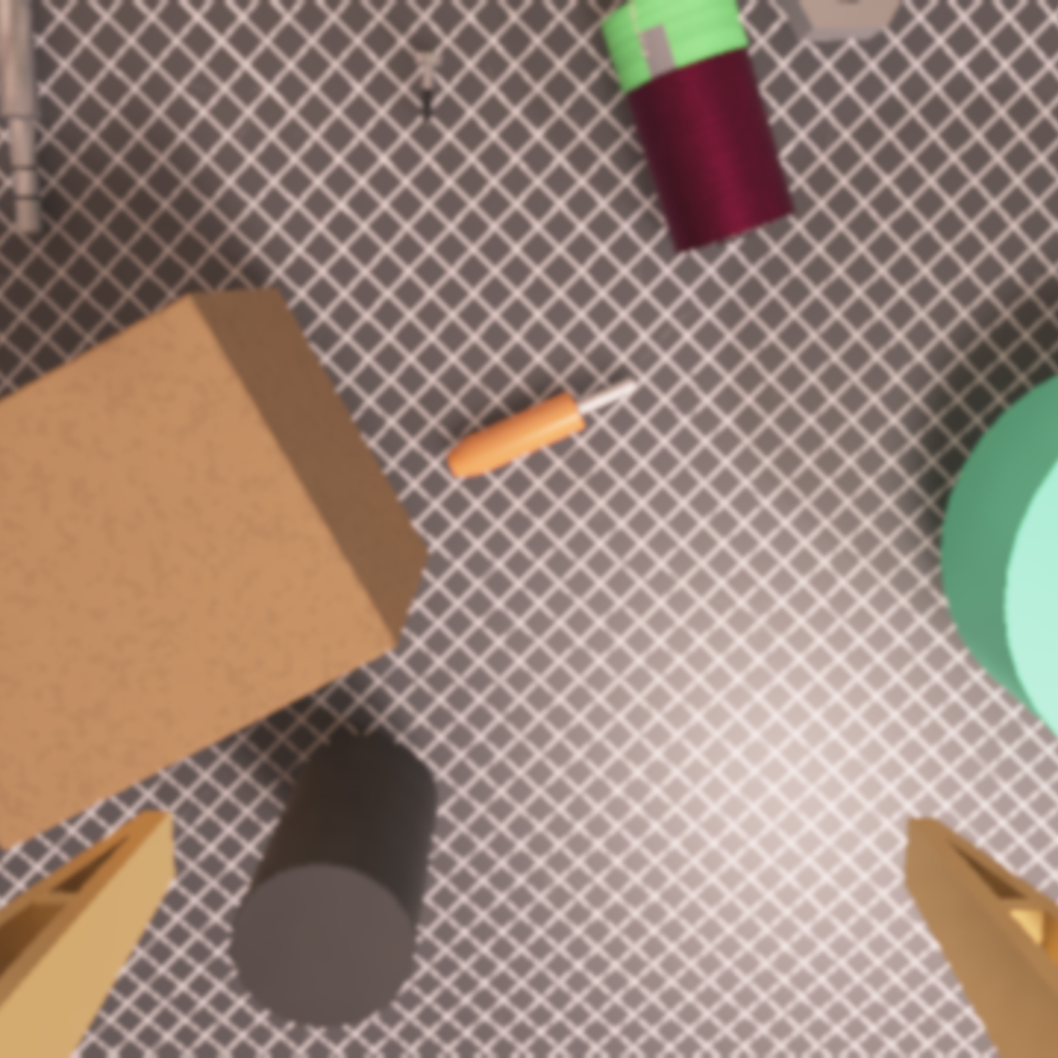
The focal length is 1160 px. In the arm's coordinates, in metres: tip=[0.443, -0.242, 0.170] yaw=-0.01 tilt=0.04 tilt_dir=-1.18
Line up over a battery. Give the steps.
Battery: at (697, 119)
Spot straight below the gripper: (532, 523)
Gap right in the picture ≈ 0.039 m
Gap up in the picture ≈ 0.108 m
Picture right, in the arm's axes = (cos(yaw), sin(yaw)) = (cos(-0.01), sin(-0.01)) = (1.000, -0.010)
Picture up, in the arm's axes = (-sin(yaw), cos(yaw)) = (0.010, 1.000)
Move = gap right × picture right + gap up × picture up = 0.039 × (1.000, -0.010) + 0.108 × (0.010, 1.000) = (0.040, 0.108) m
Goal = tip + move = (0.443, -0.242) + (0.040, 0.108) = (0.483, -0.134) m
Length of the move = √(0.040² + 0.108²) = 0.115 m
Lined up already (within 0.02 m)? 0.115 ≥ 0.02, so no
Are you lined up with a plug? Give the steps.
Plug: at (530, 430)
Spot straight below the gripper: (532, 523)
Gap right in the picture ≈ -0.001 m
Gap up in the picture ≈ 0.029 m
Picture right, in the arm's axes = (cos(yaw), sin(yaw)) = (cos(-0.01), sin(-0.01)) = (1.000, -0.010)
Picture up, in the arm's axes = (-sin(yaw), cos(yaw)) = (0.010, 1.000)
Move = gap right × picture right + gap up × picture up = -0.001 × (1.000, -0.010) + 0.029 × (0.010, 1.000) = (-0.001, 0.029) m
Goal = tip + move = (0.443, -0.242) + (-0.001, 0.029) = (0.442, -0.213) m
Length of the move = √((-0.001)² + 0.029²) = 0.029 m
Lined up (within 0.02 m)? 0.029 ≥ 0.02, so no
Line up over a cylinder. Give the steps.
Cylinder: at (339, 886)
Spot straight below the gripper: (532, 523)
Gap right in the picture ≈ -0.045 m
Gap up in the picture ≈ -0.071 m
Picture right, in the arm's axes = (cos(yaw), sin(yaw)) = (cos(-0.01), sin(-0.01)) = (1.000, -0.010)
Picture up, in the arm's axes = (-sin(yaw), cos(yaw)) = (0.010, 1.000)
Move = gap right × picture right + gap up × picture up = -0.045 × (1.000, -0.010) + (-0.071) × (0.010, 1.000) = (-0.046, -0.071) m
Goal = tip + move = (0.443, -0.242) + (-0.046, -0.071) = (0.397, -0.313) m
Length of the move = √((-0.046)² + (-0.071)²) = 0.085 m
Lined up already (within 0.02 m)? 0.085 ≥ 0.02, so no
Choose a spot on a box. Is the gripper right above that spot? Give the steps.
Box: at (121, 559)
Spot straight below the gripper: (532, 523)
Gap right in the picture ≈ -0.088 m
Gap up in the picture ≈ 0.011 m, after correcting for the viewing angle (in raw pixels, the point is below the landing spot)
Picture right, in the arm's axes = (cos(yaw), sin(yaw)) = (cos(-0.01), sin(-0.01)) = (1.000, -0.010)
Picture up, in the arm's axes = (-sin(yaw), cos(yaw)) = (0.010, 1.000)
Move = gap right × picture right + gap up × picture up = -0.088 × (1.000, -0.010) + 0.011 × (0.010, 1.000) = (-0.088, 0.012) m
Goal = tip + move = (0.443, -0.242) + (-0.088, 0.012) = (0.355, -0.230) m
Length of the move = √((-0.088)² + 0.012²) = 0.089 m
Lined up (within 0.02 m)? 0.089 ≥ 0.02, so no
